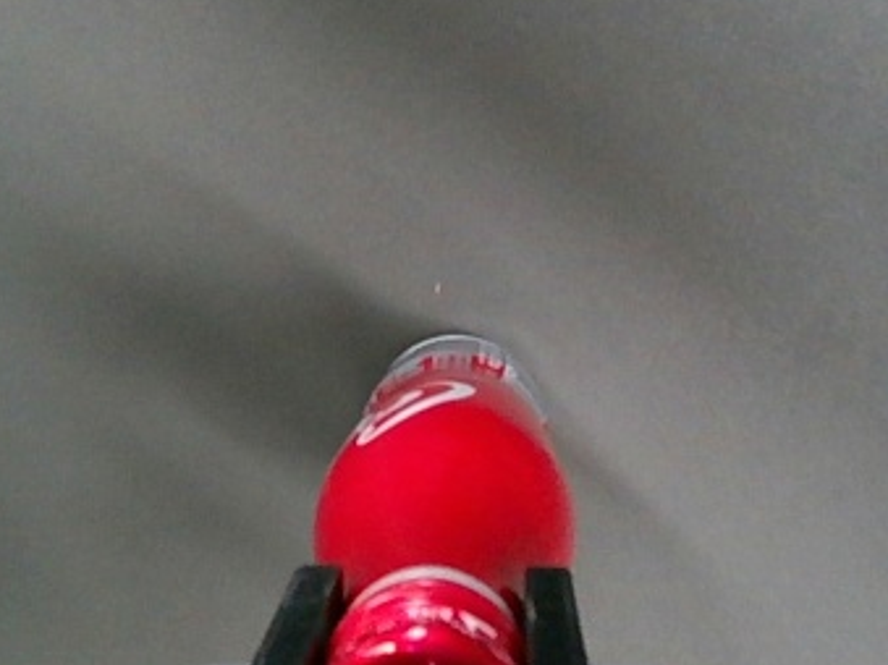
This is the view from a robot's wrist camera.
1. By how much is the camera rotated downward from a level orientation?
84°.
